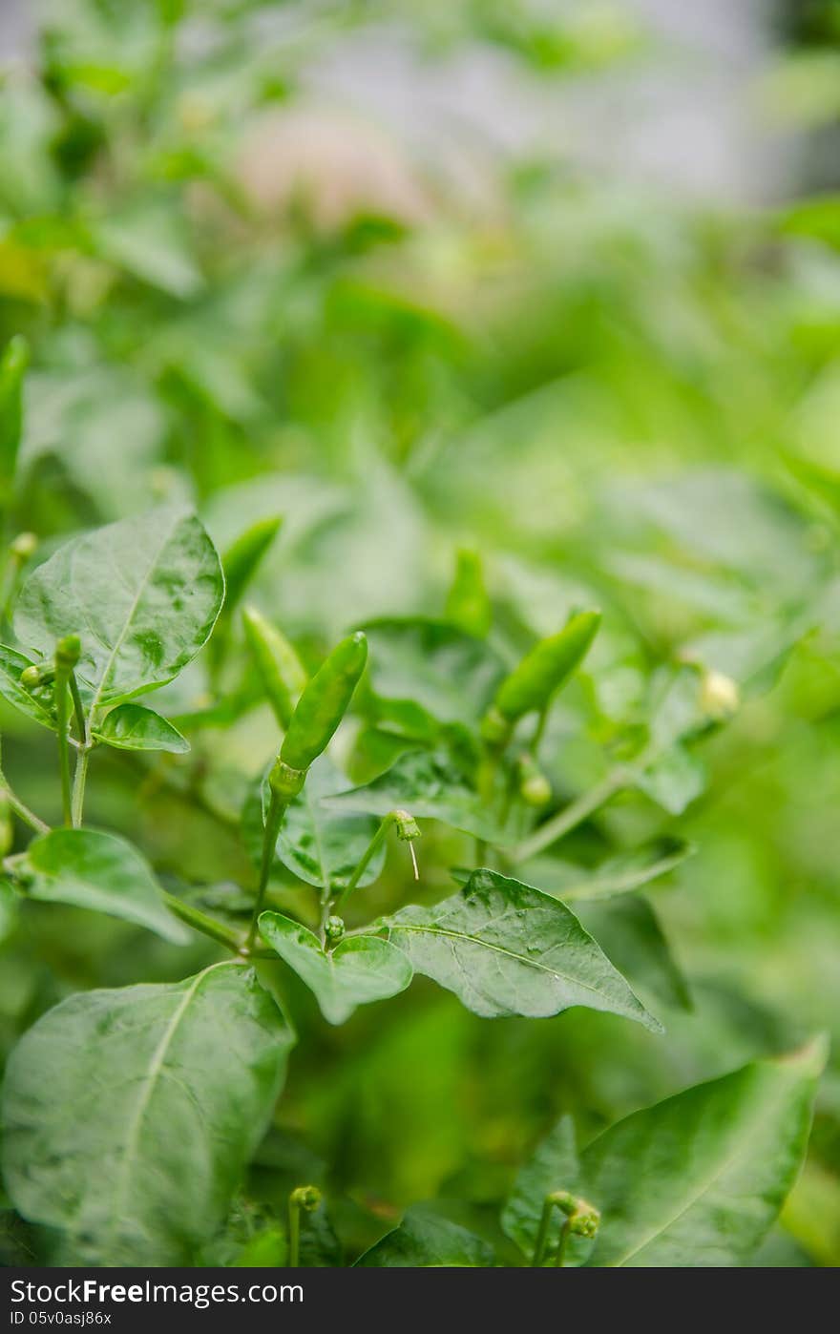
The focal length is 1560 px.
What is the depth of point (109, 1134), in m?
0.209
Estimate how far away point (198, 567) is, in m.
0.239
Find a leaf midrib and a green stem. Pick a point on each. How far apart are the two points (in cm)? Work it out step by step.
Leaf midrib: at (150, 1090), depth ≈ 21.3 cm
Green stem: at (266, 860), depth ≈ 22.9 cm
Offset across the image ≈ 3.3 cm
Depth offset = 22.9 − 21.3 = 1.6 cm
Straight-line distance = √(offset across the image² + depth offset²) = √(3.3² + 1.6²) = 3.7 cm
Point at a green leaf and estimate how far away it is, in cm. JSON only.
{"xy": [512, 952], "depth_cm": 22.5}
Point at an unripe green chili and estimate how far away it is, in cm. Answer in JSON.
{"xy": [307, 744], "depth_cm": 22.3}
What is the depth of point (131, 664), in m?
0.241
